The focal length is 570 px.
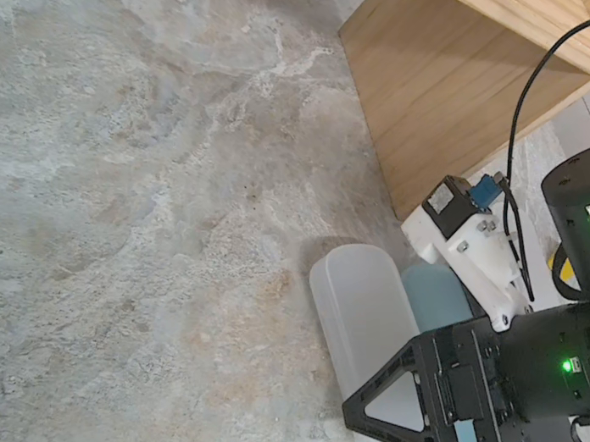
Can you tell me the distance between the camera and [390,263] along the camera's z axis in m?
0.440

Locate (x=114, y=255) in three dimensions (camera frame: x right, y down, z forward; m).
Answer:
(-0.088, 0.016, 0.329)

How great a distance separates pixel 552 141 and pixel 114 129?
572 millimetres

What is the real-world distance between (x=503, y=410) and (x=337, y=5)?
398 mm

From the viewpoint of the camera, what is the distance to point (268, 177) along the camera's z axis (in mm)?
410

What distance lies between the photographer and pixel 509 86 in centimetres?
39.1

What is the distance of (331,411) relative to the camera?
35.7 cm

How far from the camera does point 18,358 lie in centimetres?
28.6

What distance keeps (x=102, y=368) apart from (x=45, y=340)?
2.7 centimetres

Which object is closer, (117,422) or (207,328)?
(117,422)

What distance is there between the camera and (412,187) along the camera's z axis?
1.514ft

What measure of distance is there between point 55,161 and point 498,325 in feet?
0.821

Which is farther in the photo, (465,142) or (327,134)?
(327,134)

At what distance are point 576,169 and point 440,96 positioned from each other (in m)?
0.200

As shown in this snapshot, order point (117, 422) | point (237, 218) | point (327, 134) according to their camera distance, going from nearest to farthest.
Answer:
point (117, 422), point (237, 218), point (327, 134)

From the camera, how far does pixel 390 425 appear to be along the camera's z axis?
32.0cm

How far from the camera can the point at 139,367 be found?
0.311 meters

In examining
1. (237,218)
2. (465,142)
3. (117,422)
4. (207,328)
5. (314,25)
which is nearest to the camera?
(117,422)

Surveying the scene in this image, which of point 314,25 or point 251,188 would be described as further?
point 314,25

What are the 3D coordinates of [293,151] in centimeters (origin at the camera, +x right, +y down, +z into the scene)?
(0.3, -4.8, 43.4)

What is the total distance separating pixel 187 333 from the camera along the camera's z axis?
33.1 centimetres

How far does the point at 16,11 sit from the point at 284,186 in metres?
0.177

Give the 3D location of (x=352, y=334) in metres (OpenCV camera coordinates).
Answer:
(0.042, 0.072, 0.390)
